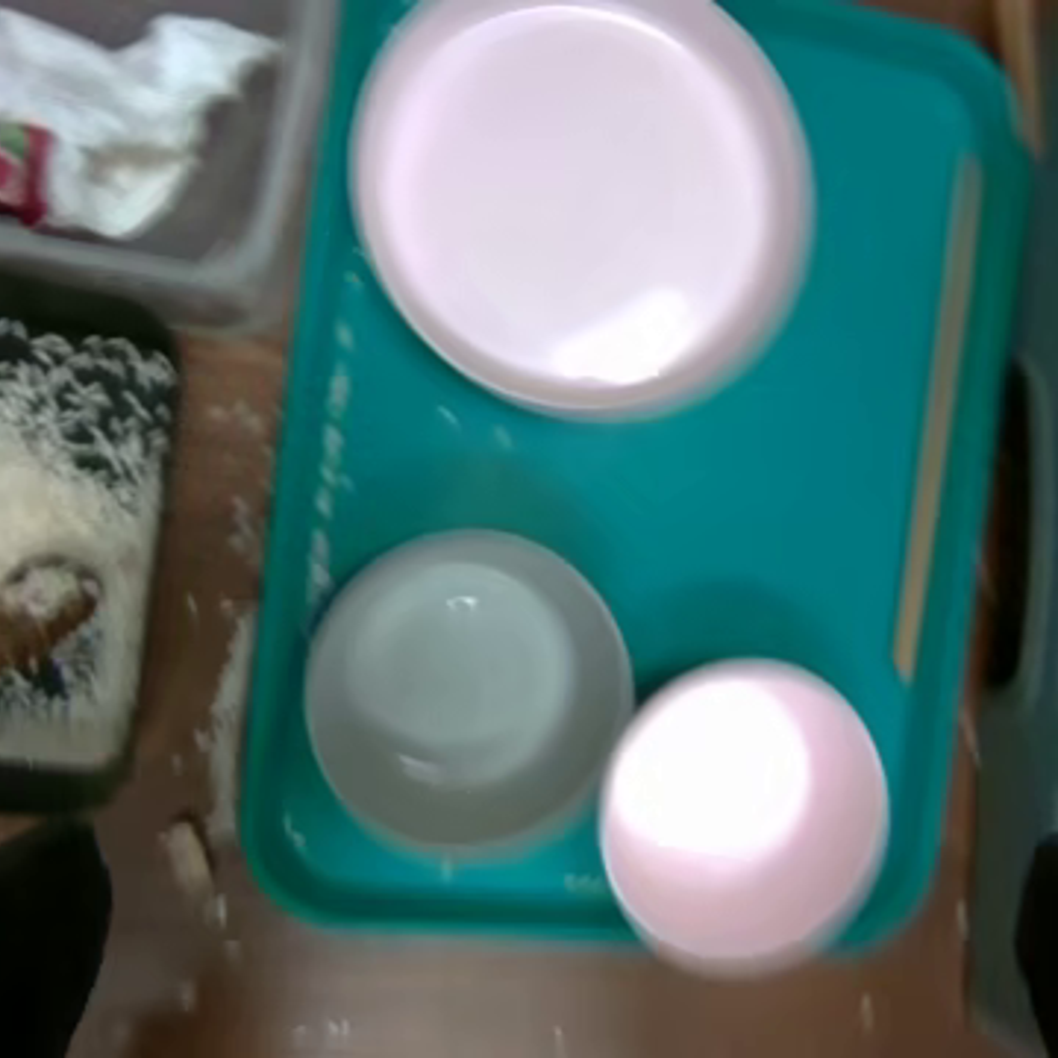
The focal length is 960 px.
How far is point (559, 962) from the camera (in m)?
0.415
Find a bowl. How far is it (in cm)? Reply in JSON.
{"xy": [468, 700], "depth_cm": 39.9}
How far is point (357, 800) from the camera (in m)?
0.365
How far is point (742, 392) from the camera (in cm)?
42.2
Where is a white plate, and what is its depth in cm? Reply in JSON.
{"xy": [586, 171], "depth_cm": 39.5}
